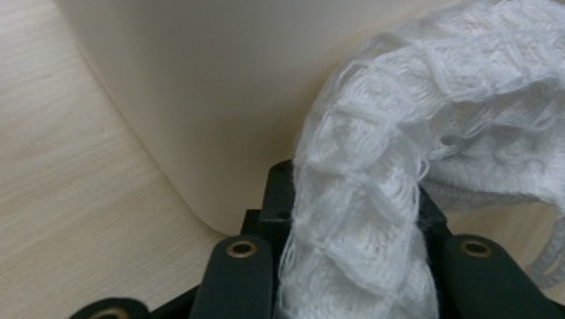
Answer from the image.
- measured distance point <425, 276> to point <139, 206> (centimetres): 15.4
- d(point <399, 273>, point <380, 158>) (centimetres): 2.2
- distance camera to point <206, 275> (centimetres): 6.7
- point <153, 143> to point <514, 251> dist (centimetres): 18.6
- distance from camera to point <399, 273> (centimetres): 6.4
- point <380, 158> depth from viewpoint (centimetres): 7.2
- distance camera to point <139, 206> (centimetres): 18.8
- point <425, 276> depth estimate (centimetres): 6.7
